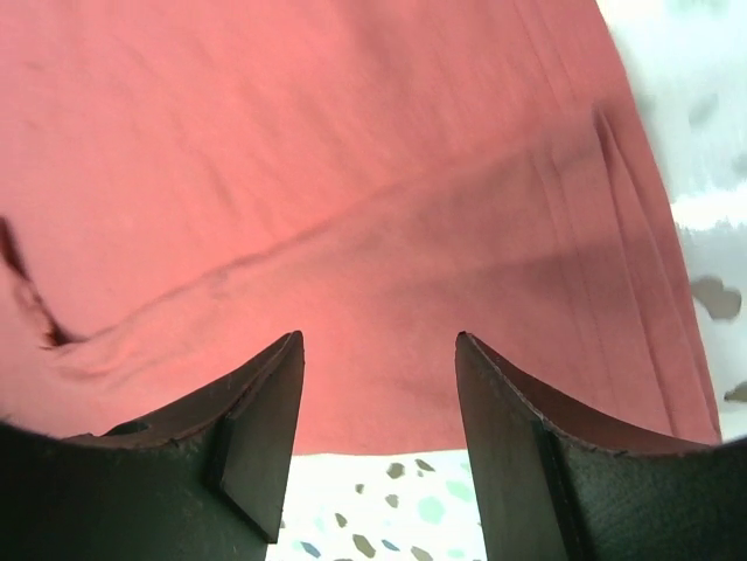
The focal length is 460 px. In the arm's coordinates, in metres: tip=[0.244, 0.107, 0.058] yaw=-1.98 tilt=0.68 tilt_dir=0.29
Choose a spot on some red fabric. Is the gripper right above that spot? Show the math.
Red fabric: pixel (382, 178)
Going straight down, the gripper lands at: (437, 290)
Offset right in the picture ≈ -0.025 m
Offset up in the picture ≈ 0.045 m
Picture right, in the arm's axes = (cos(yaw), sin(yaw)) = (cos(-1.98), sin(-1.98)) = (-0.398, -0.917)
Picture up, in the arm's axes = (-sin(yaw), cos(yaw)) = (0.917, -0.398)
Move = offset right × picture right + offset up × picture up = -0.025 × (-0.398, -0.917) + 0.045 × (0.917, -0.398) = (0.051, 0.005) m
New position = tip + move = (0.244, 0.107) + (0.051, 0.005) = (0.295, 0.112) m
Distance to move = √(0.051² + 0.005²) = 0.051 m
Lined up (within 0.02 m)? 0.051 ≥ 0.02, so no
